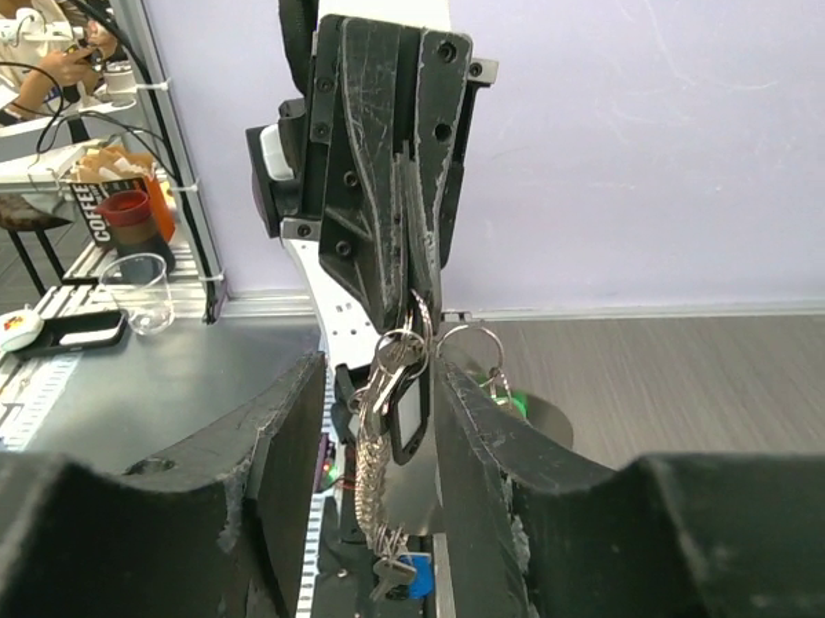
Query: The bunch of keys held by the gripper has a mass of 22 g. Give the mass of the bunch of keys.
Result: 22 g
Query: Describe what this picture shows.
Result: A black robot gripper holds a bunch of keys on metal rings and a chain above a workbench, with another gripper's dark jaws in the foreground and cups and cables on the left.
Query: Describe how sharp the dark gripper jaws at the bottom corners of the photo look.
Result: They look slightly blurred and out of focus at the outer corners.
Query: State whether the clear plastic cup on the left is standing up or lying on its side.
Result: The clear plastic cup is standing upright.
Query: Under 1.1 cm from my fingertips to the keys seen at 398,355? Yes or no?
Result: No.
